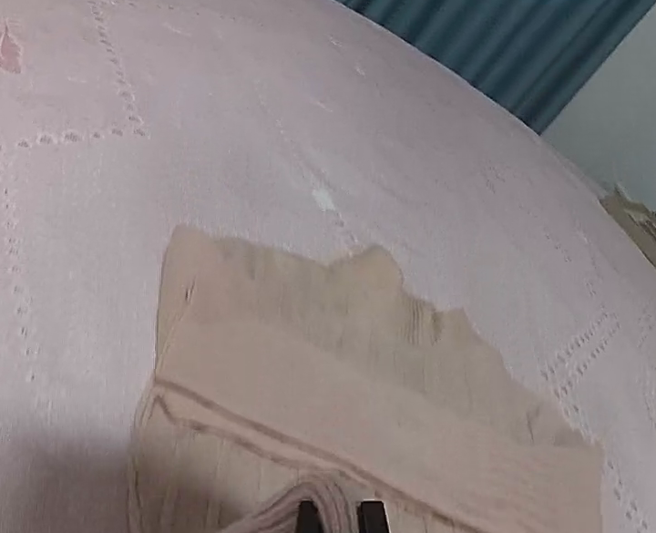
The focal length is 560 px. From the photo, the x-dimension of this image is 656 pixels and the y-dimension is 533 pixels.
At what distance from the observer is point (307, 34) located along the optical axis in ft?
3.483

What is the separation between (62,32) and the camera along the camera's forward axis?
591 mm

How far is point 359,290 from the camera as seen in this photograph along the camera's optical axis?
0.477 m

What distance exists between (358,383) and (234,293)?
0.340ft

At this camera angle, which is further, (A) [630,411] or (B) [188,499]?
(A) [630,411]

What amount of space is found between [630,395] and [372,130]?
0.539 meters

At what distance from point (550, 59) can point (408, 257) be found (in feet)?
6.280

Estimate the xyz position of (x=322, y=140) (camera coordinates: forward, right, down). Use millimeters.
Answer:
(702, -7, -160)

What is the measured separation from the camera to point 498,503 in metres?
0.366

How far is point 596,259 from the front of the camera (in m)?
1.071

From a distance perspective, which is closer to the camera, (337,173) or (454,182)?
(337,173)

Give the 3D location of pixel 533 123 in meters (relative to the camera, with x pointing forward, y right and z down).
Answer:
(2.253, 0.864, -0.641)

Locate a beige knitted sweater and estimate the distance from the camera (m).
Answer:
(374, 372), 0.417 m

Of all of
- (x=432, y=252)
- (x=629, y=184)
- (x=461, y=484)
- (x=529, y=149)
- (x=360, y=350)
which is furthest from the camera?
(x=629, y=184)

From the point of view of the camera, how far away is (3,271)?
316mm

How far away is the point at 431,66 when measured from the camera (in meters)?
1.511

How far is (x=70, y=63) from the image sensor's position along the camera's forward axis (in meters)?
0.544

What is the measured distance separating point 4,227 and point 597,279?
0.962 metres
